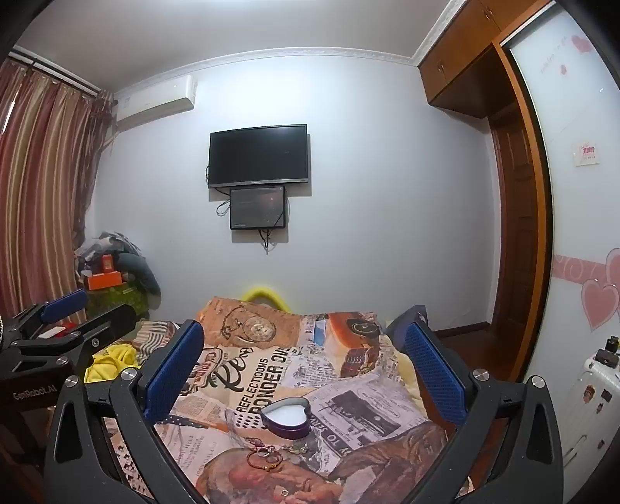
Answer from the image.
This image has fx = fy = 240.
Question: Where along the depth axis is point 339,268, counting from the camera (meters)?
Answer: 1.722 m or so.

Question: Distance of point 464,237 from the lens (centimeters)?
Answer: 168.7 cm, roughly.

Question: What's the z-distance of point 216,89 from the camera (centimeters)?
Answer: 157.4 cm.

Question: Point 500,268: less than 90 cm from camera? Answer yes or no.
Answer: No.

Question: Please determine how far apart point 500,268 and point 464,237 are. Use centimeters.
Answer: Straight line: 50.4 cm.

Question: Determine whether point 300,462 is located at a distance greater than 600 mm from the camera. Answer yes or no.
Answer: No.

